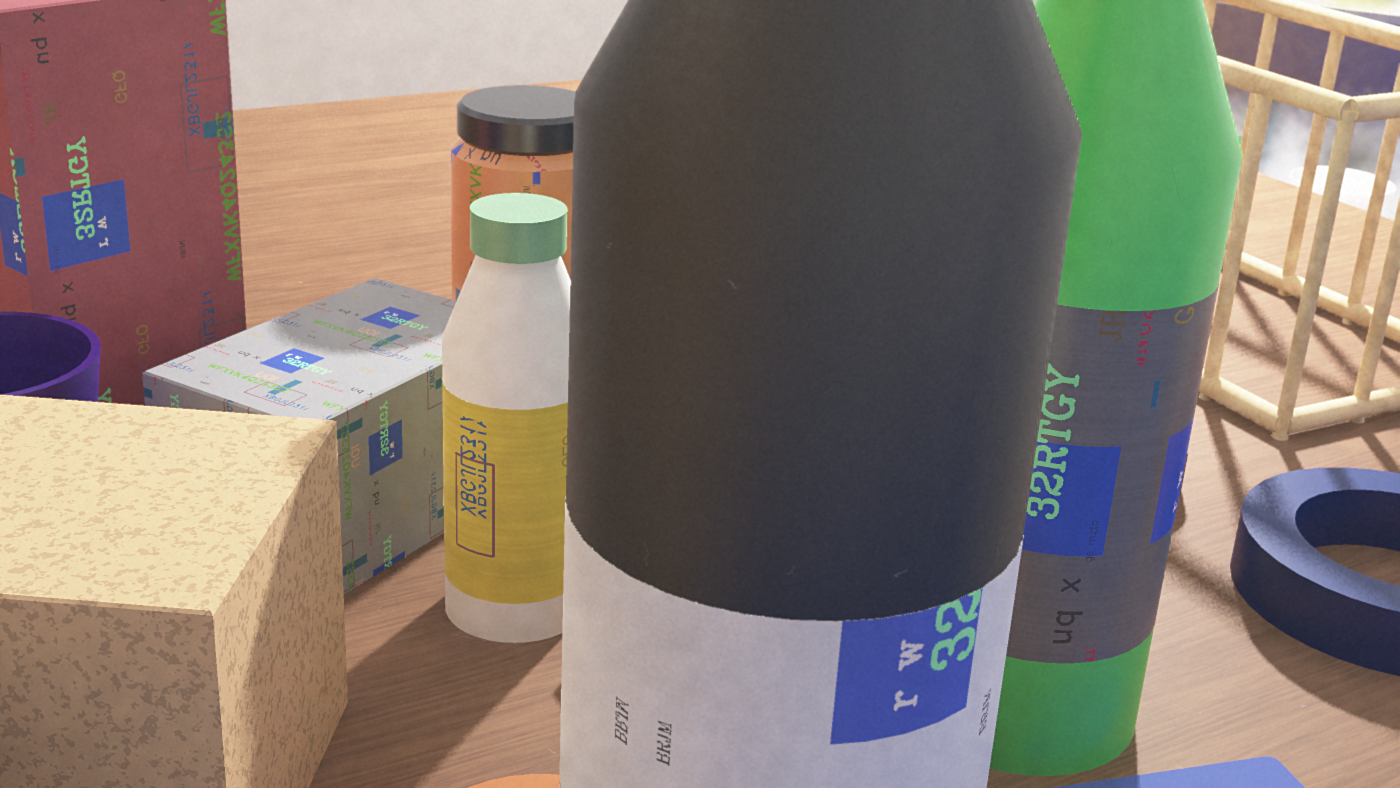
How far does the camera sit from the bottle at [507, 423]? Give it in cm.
Its depth is about 52.4 centimeters.
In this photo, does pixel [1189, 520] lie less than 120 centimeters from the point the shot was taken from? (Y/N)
Y
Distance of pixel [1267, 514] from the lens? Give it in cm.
The camera is 61.8 centimeters from pixel [1267, 514].
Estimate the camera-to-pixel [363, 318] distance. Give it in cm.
I'd say 62.6 centimeters.
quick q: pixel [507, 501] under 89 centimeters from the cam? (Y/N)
Y
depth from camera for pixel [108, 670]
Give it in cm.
It's 39.3 centimeters away.
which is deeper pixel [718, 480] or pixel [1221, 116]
Pixel [1221, 116] is the farther one.
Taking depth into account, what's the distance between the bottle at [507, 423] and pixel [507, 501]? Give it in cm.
Close to 2.7 centimeters.
